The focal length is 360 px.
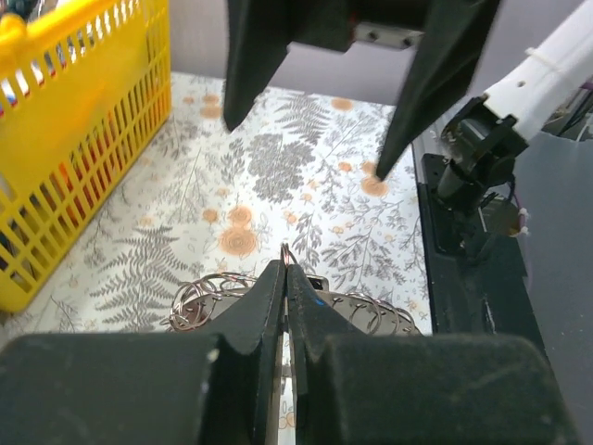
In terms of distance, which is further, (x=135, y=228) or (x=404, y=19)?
(x=135, y=228)

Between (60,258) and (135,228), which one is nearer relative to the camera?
(60,258)

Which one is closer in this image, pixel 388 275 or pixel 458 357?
pixel 458 357

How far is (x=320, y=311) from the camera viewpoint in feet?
0.30

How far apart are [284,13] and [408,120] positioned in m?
0.11

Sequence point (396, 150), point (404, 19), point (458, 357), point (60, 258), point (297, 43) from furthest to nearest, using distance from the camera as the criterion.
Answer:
1. point (60, 258)
2. point (297, 43)
3. point (404, 19)
4. point (396, 150)
5. point (458, 357)

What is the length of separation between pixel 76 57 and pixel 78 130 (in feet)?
0.23

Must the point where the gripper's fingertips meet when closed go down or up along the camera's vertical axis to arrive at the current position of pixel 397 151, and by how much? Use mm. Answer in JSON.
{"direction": "up", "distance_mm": 51}

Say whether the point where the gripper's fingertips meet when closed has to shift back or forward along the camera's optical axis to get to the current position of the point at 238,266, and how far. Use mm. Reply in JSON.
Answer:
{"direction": "forward", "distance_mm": 280}

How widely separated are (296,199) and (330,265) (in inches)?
4.50

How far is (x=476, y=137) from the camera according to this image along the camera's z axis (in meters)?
0.41

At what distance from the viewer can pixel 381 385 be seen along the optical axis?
30 millimetres

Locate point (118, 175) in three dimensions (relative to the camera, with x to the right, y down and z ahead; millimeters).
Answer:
(-228, -67, 481)

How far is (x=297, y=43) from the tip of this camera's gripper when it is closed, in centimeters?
15.2

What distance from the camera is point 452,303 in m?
0.42

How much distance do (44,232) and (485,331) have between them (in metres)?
0.48

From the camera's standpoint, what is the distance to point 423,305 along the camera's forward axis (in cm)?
41.6

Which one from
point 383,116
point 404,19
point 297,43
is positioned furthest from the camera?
point 383,116

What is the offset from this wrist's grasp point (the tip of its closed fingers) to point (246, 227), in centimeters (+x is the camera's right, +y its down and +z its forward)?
(-5.4, -1.6, 31.8)

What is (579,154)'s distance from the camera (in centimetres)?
64.0

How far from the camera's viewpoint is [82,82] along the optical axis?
1.161ft

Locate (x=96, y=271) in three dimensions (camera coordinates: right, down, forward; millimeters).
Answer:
(-218, 51, 408)

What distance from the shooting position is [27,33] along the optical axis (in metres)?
0.26

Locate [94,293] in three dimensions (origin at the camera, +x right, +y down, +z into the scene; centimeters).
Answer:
(-21.1, 7.3, 39.1)

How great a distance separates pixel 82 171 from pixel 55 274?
11.9 cm

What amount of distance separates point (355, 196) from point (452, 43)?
0.38 metres

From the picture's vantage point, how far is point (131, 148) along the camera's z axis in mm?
497
